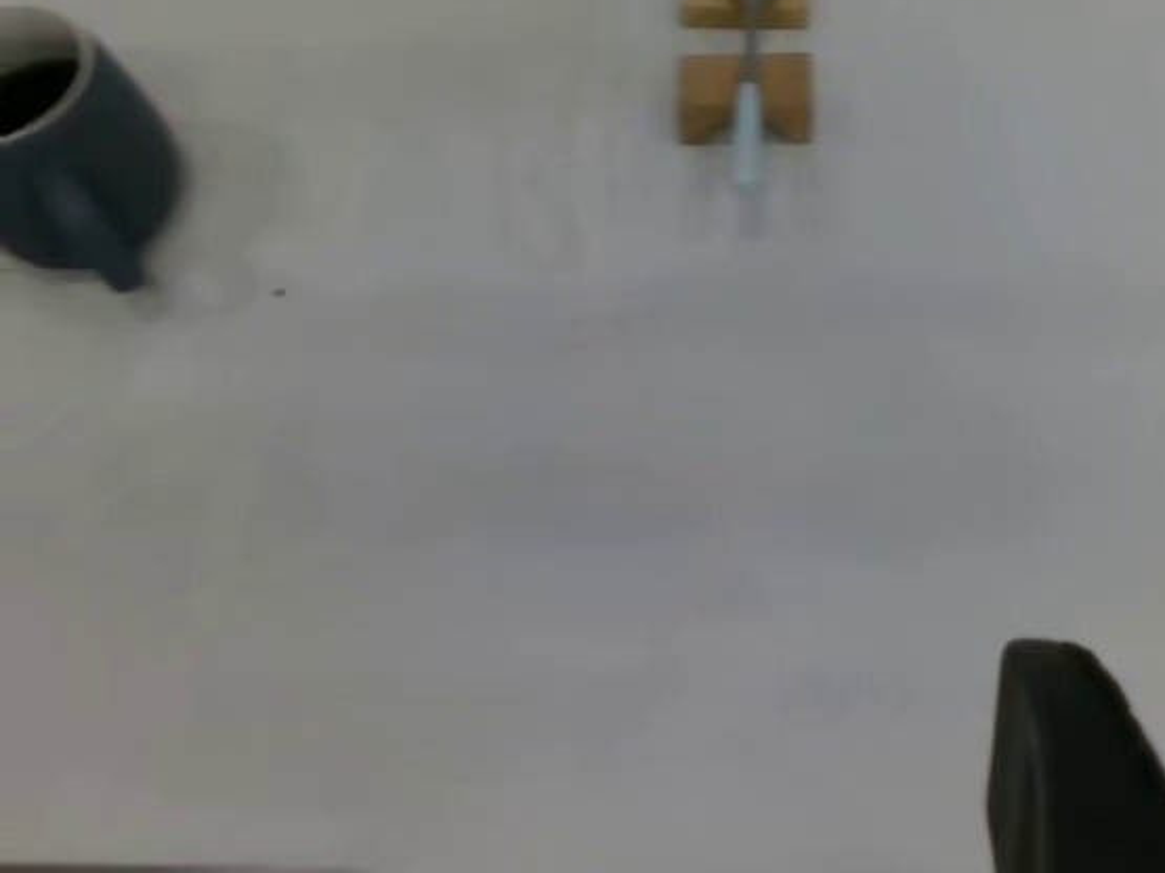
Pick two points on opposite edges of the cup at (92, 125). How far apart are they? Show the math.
Physical span ≈ 9.4 cm
Edge pixels: (92, 36), (92, 273)
Span in the image = 273 - 36 = 237 px
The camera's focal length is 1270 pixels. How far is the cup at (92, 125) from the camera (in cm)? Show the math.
Distance = focal length × physical span / span in the image = 1270 × 9.4 / 237 = 50.4 cm
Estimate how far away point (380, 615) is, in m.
0.49
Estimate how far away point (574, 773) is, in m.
0.46
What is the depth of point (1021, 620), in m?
0.47
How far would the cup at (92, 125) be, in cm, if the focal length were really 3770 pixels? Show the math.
Distance = focal length × physical span / span in the image = 3770 × 9.4 / 237 = 149.5 cm
